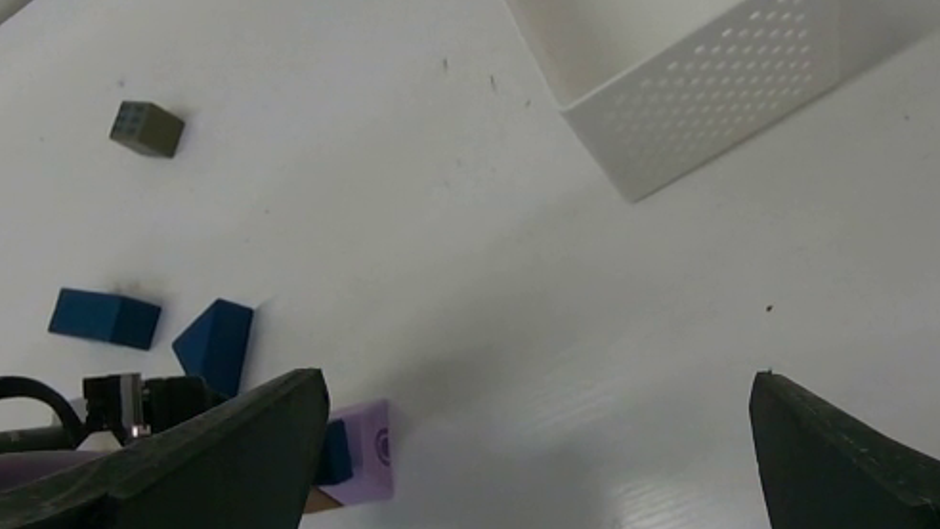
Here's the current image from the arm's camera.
If I tell you to grab whichever is farther left in the image, which do you take, the dark blue block at pixel (98, 317) or the lavender block at pixel (365, 423)?
Options: the lavender block | the dark blue block
=> the dark blue block
Which side edge of the image is the dark blue block at pixel (98, 317) not close to, right or left?
Options: right | left
=> right
Cropping away the lower part of the picture bit by bit, which of the lavender block at pixel (365, 423) or the dark blue block at pixel (98, 317) is the last to remain?
Options: the dark blue block | the lavender block
=> the dark blue block
